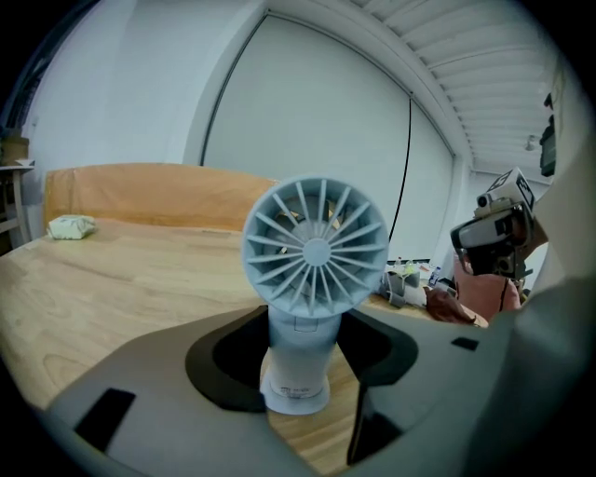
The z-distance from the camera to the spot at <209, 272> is 27.6 centimeters.
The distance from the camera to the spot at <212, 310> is 18.3 centimeters.
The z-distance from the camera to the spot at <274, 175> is 87.3 centimeters.
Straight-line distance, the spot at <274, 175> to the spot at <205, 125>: 53.0 centimeters.
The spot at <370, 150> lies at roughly 103.6 centimeters from the camera.
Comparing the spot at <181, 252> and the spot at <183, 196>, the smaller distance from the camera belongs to the spot at <181, 252>.
